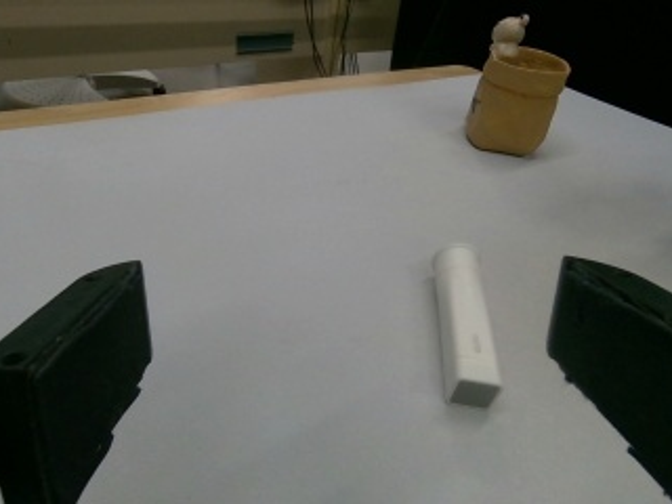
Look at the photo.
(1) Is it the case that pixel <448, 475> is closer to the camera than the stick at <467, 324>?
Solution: Yep.
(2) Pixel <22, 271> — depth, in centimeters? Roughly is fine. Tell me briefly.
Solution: Seen from the camera, pixel <22, 271> lies at a depth of 23 centimeters.
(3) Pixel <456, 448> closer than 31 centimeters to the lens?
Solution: Yep.
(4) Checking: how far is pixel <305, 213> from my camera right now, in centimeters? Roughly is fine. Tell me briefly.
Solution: From the viewpoint of this photo, pixel <305, 213> is 31 centimeters away.
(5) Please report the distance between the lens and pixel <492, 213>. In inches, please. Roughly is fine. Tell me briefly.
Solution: From where the picture was taken, pixel <492, 213> is about 13 inches away.
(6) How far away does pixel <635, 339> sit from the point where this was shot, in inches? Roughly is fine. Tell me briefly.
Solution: Pixel <635, 339> appears at a camera distance of 3 inches.
